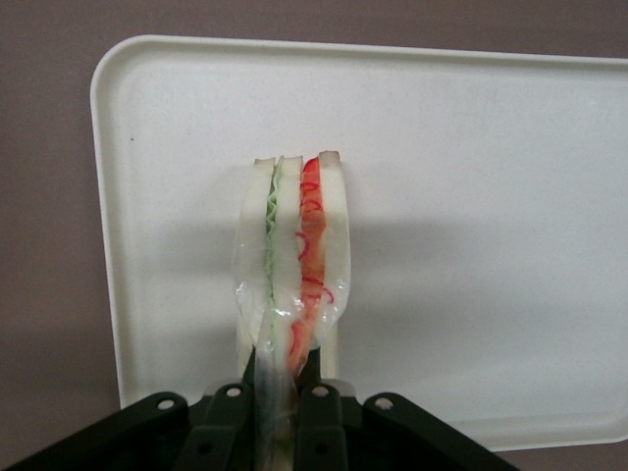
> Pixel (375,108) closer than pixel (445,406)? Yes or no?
Yes
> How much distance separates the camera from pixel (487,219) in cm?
25.0
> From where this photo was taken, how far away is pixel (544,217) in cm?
25.4
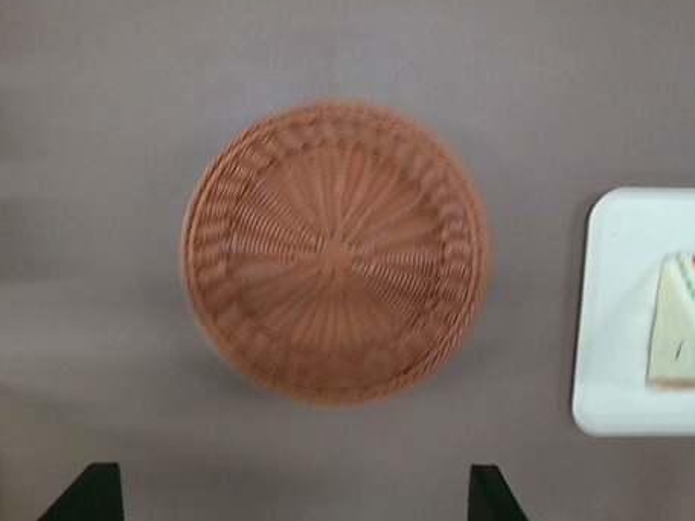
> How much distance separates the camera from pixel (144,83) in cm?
59.2
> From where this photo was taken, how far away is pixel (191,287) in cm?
56.6
